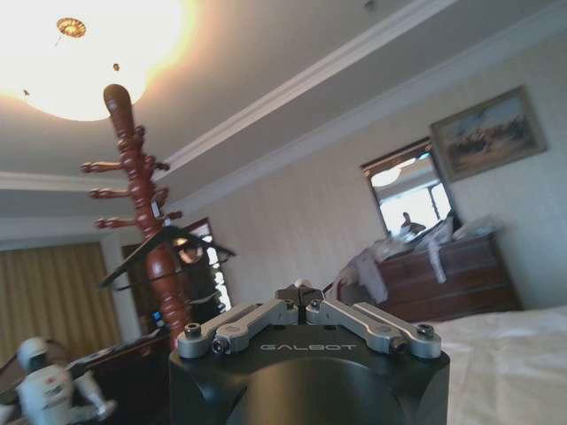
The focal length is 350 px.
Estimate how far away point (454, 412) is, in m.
0.846
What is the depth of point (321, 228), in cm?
406.8
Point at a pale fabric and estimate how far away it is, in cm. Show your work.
Pixel: (51, 300)
Edges: (49, 248), (58, 340)
Size in pixels = √((58 - 49)² + (340 - 248)²) = 92 px
True size ≈ 125.9 cm
Depth = focal length · true size / size in pixels = 350 · 125.9 / 92 = 479.0 cm
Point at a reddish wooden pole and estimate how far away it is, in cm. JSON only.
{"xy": [138, 166], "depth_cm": 105.8}
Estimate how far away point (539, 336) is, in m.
1.175
